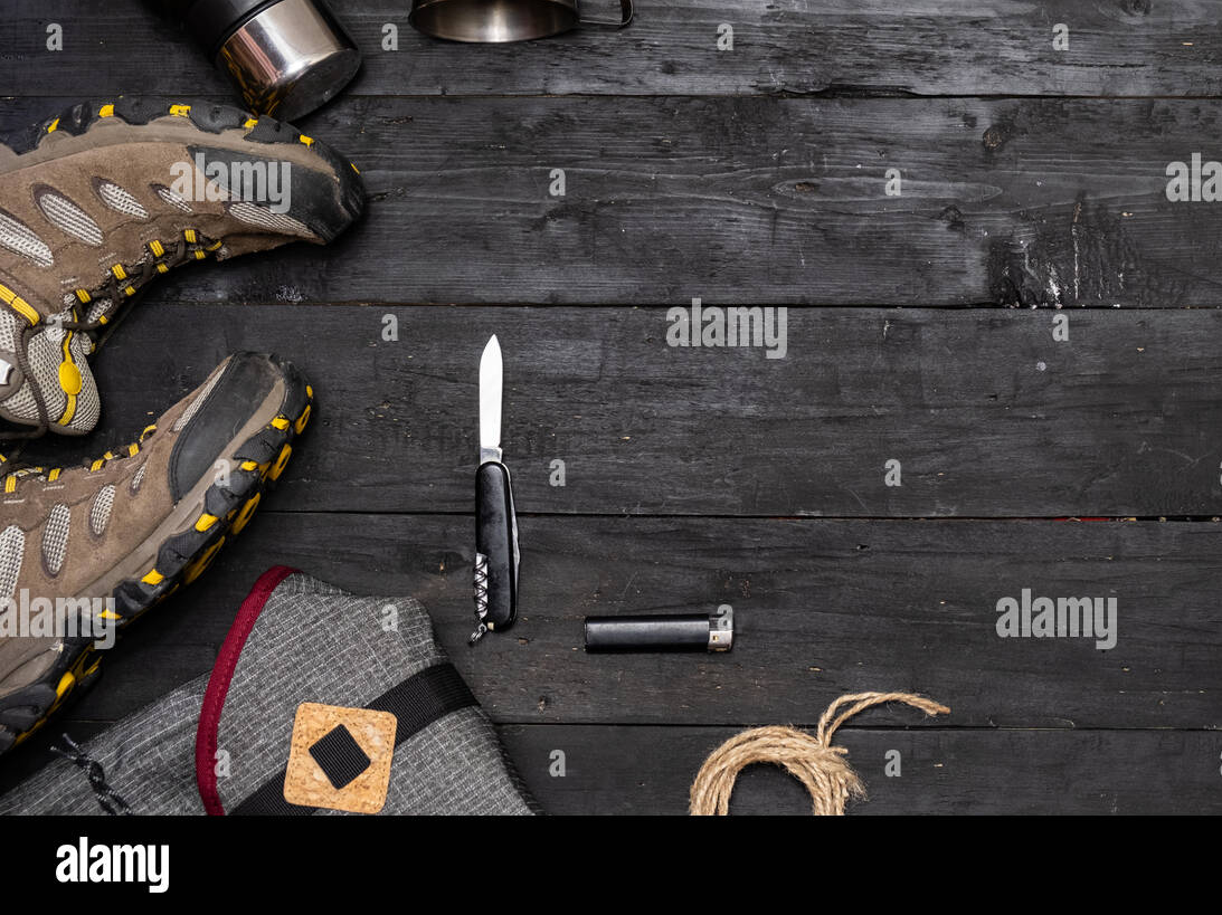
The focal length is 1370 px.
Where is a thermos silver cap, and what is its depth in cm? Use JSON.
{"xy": [290, 56], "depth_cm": 71.6}
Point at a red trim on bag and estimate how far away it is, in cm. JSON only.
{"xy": [226, 679], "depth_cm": 68.0}
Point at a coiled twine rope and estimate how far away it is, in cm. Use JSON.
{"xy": [797, 756], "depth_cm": 71.1}
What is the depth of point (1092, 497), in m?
0.74
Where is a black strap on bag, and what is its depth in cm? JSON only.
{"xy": [397, 703], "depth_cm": 68.7}
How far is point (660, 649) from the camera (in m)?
0.72
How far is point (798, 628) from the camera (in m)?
0.73
